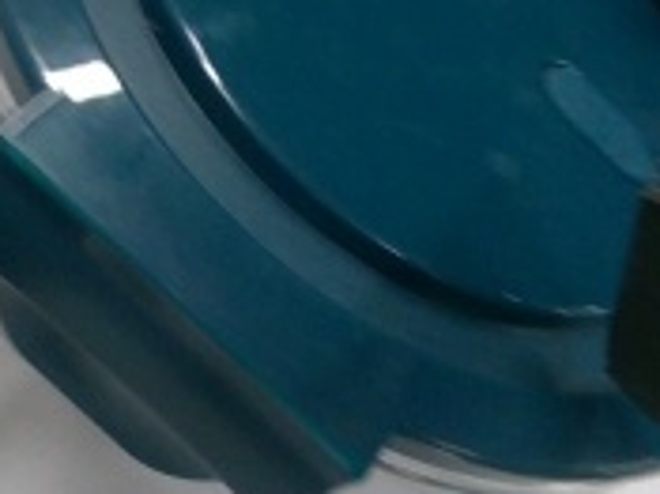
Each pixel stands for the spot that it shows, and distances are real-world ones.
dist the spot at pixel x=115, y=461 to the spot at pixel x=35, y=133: 8.0 cm.
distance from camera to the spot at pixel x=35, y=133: 7.4 cm.
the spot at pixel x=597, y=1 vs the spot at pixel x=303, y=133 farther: The spot at pixel x=597, y=1.
